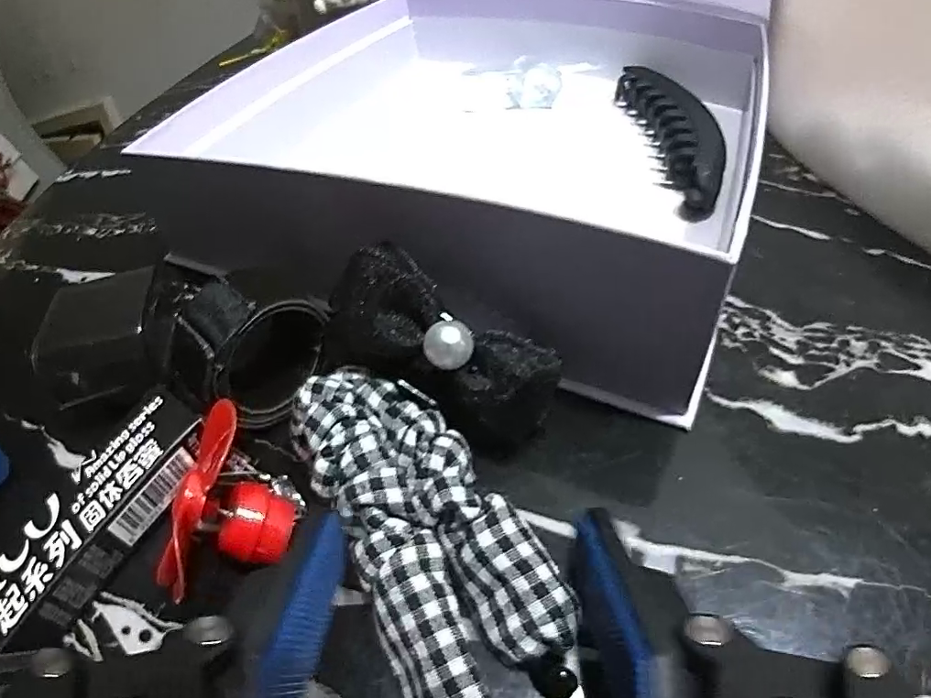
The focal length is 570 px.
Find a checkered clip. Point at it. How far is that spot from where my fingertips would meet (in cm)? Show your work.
Where the fingertips would meet: at (464, 526), depth ≈ 12.9 cm
Checkered clip: at (436, 545), depth ≈ 11.5 cm
Forward = object depth - fingertip depth = 11.5 - 12.9 = -1.4 cm
Right of the fingertips ≈ -0.6 cm
Down from the fingertips ≈ 0.0 cm
Straight-line distance = √(forward² + right² + down²) = √((-1.4)² + (-0.6)² + 0.0²) = 1.5 cm
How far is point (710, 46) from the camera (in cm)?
24.7
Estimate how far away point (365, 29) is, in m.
0.29
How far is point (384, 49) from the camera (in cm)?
30.7
